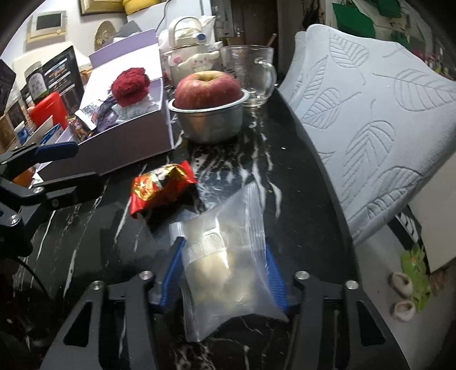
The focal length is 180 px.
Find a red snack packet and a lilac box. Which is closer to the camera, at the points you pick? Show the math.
Red snack packet: at (157, 188), depth: about 13.3 cm
Lilac box: at (144, 136), depth: about 18.5 cm
Depths: 13.3 < 18.5
Closer: red snack packet
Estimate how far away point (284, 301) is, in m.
0.063
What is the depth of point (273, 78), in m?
0.206
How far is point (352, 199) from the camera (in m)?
0.216
